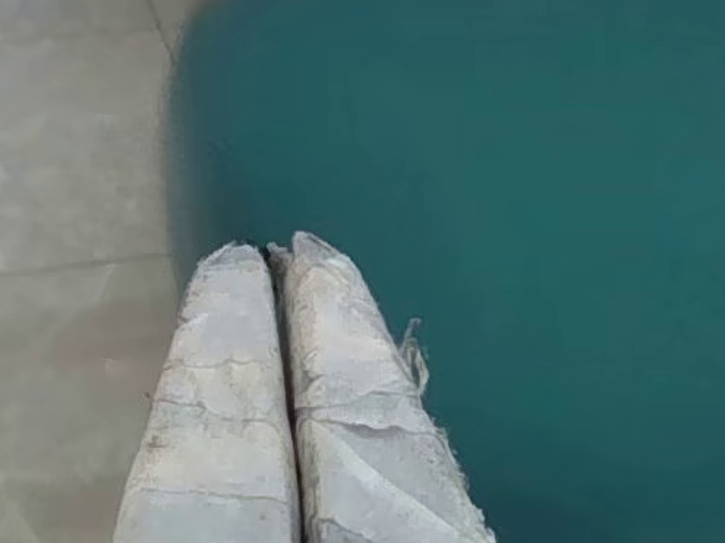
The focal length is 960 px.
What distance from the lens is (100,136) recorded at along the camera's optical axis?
1.329 m

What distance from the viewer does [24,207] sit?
1188 millimetres

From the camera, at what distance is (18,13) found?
5.186 ft

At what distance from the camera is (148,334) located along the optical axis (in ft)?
3.425

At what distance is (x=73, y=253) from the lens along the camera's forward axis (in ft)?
3.711

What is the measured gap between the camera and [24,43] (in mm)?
1506

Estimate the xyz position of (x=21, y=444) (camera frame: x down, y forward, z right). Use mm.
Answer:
(173, 905, -340)

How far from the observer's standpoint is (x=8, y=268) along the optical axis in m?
1.096

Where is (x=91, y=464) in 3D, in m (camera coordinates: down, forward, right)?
(0.190, 0.900, -0.266)

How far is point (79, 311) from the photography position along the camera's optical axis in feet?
3.483

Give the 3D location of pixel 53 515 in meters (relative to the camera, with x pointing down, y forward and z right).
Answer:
(0.230, 0.849, -0.289)

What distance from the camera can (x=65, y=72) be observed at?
1.450 metres
